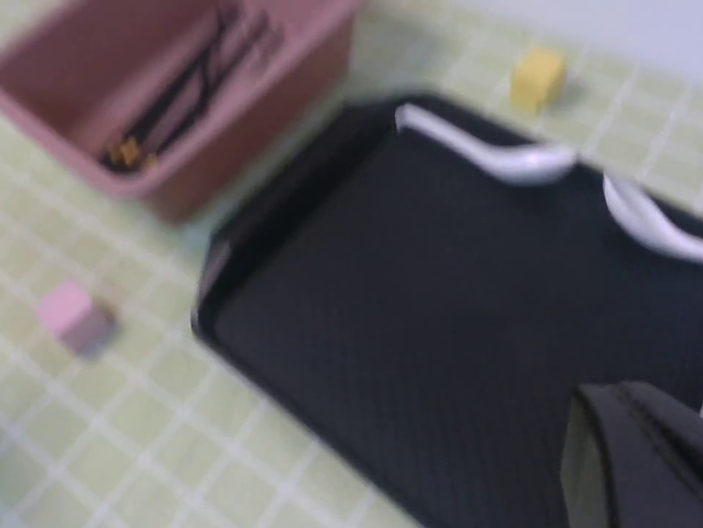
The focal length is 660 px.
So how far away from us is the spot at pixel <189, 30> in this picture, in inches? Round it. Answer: 25 inches from the camera.
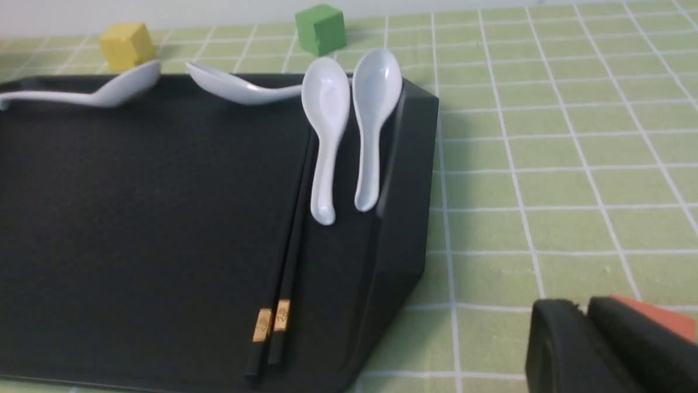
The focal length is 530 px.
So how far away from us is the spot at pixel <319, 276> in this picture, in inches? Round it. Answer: 12 inches from the camera.
